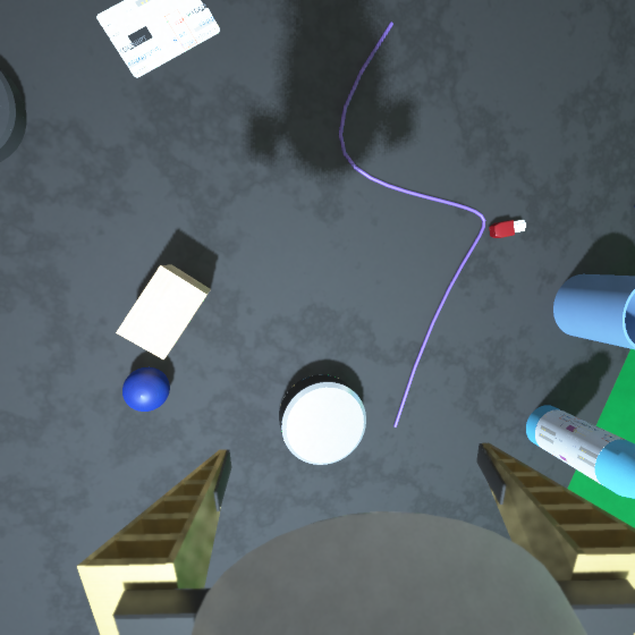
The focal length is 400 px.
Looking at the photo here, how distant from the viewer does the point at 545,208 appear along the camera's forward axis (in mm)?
441

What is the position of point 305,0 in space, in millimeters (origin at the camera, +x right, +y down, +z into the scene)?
(-11, -289, 361)

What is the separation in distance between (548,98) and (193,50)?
0.363 m

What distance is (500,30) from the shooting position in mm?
402

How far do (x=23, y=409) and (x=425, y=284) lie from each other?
40.6cm

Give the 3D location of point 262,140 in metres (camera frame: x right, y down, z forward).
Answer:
(-0.051, -0.166, 0.370)

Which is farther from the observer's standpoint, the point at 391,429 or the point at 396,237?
the point at 391,429

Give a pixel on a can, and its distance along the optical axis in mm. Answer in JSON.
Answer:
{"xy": [321, 420], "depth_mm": 384}

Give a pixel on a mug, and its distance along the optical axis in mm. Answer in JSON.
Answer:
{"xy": [598, 308], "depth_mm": 404}

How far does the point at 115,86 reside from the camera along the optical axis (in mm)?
340

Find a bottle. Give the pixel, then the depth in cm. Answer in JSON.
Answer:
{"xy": [585, 448], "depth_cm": 39.8}

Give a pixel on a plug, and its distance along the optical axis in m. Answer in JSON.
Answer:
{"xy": [506, 228], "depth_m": 0.419}

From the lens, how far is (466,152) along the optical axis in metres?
0.413

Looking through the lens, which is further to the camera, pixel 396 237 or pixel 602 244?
pixel 602 244

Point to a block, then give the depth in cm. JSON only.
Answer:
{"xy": [163, 311], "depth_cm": 31.7}

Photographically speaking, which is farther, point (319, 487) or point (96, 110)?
point (319, 487)

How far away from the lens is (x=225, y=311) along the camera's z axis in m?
0.385

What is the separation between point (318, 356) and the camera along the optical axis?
0.411 metres

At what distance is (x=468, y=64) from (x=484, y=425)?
390 mm

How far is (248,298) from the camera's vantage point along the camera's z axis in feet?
1.273

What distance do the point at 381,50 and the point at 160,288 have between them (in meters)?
0.306

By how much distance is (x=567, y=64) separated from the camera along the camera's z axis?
1.385ft

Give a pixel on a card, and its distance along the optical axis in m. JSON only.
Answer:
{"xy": [157, 30], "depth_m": 0.340}
